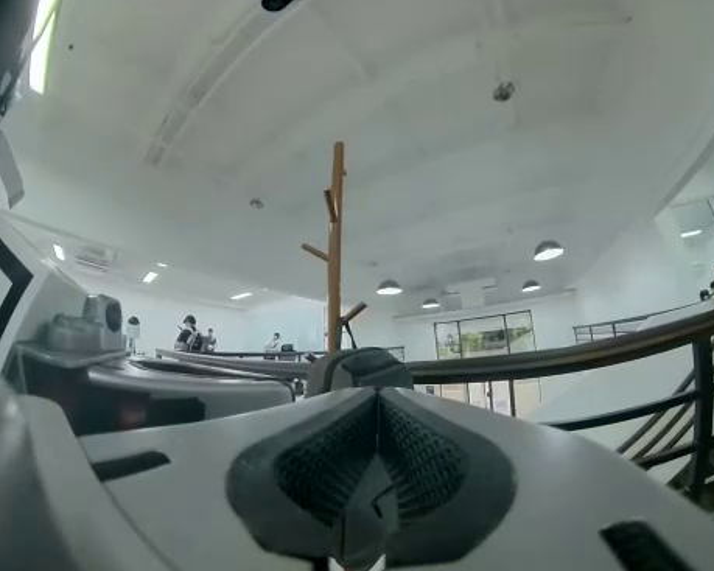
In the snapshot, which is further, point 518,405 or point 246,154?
point 518,405

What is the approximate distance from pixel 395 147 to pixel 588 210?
4.35 meters

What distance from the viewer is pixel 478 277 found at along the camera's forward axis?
245.96 inches

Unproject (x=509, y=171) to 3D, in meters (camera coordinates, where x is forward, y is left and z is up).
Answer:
(3.119, -2.462, 1.849)

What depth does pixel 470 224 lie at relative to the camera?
14.865ft

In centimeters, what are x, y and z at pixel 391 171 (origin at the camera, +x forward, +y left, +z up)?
(339.0, -51.3, 176.8)

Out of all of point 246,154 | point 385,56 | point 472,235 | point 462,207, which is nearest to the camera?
point 385,56

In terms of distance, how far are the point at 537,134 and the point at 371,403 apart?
396.7 centimetres

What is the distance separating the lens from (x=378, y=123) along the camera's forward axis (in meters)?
2.52

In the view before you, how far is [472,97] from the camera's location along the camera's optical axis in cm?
203.9

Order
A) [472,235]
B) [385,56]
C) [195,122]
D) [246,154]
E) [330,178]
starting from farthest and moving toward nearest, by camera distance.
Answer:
1. [472,235]
2. [330,178]
3. [246,154]
4. [195,122]
5. [385,56]

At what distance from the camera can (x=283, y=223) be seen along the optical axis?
15.371 ft

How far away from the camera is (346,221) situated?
15.524 feet

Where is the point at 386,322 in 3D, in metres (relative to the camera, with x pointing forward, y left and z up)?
(7.833, -0.984, -1.267)

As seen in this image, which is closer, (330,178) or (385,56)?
(385,56)

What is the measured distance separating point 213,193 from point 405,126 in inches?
124.24

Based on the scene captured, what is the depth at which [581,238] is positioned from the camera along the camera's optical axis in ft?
13.14

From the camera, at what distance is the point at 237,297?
7.18 m

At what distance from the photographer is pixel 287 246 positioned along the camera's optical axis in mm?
5340

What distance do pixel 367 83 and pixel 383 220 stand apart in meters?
2.83

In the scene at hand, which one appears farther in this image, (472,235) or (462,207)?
(472,235)

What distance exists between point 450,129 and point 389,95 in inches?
37.78

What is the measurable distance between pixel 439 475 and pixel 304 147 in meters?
3.49
